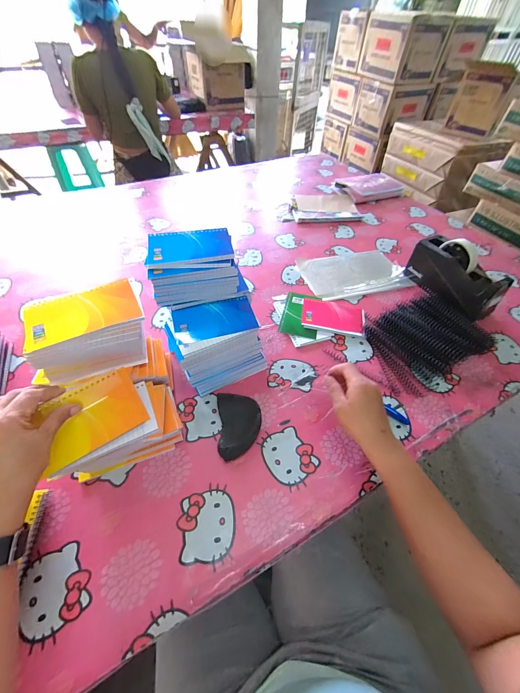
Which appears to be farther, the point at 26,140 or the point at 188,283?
the point at 26,140

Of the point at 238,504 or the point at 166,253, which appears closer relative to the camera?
the point at 238,504

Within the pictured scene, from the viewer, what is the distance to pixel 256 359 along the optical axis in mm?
490

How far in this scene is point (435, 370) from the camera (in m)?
0.50

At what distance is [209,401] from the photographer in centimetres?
46.7

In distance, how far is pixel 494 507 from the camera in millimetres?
1104

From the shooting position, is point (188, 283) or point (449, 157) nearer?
point (188, 283)

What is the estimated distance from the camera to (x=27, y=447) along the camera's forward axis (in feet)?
0.87

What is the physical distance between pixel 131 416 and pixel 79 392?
6.8cm

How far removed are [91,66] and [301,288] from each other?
4.786ft

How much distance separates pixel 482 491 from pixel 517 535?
0.17m

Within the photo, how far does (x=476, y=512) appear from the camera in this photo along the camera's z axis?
1096 millimetres

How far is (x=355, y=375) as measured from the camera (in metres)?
0.37

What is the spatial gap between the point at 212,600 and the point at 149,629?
0.227ft

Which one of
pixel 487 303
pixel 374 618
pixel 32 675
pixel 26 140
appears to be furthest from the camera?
pixel 26 140

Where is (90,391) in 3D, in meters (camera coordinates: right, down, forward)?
(-0.209, 0.055, 0.335)

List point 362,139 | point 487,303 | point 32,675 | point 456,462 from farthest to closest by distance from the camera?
point 362,139
point 456,462
point 487,303
point 32,675

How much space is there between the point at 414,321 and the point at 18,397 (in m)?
0.64

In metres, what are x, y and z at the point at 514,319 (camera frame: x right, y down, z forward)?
(0.565, -0.060, 0.607)

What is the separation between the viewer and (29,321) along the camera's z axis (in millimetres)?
334

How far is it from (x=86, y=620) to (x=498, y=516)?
143.3cm

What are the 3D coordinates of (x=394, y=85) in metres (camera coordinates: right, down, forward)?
(0.886, -1.715, 1.796)

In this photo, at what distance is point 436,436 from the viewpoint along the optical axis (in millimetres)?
442
